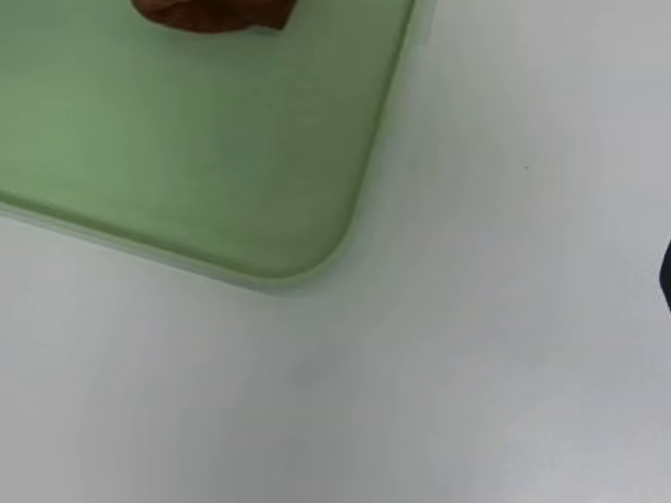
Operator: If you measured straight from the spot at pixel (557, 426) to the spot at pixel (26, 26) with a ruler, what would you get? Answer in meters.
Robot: ~0.285 meters.
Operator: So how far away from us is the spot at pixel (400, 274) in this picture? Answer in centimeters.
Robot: ~36.0 centimeters.
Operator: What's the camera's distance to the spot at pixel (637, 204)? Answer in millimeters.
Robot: ~349 millimeters.
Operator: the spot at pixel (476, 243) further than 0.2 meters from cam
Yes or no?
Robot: Yes.
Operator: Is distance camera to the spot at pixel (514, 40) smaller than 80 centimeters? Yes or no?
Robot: Yes.
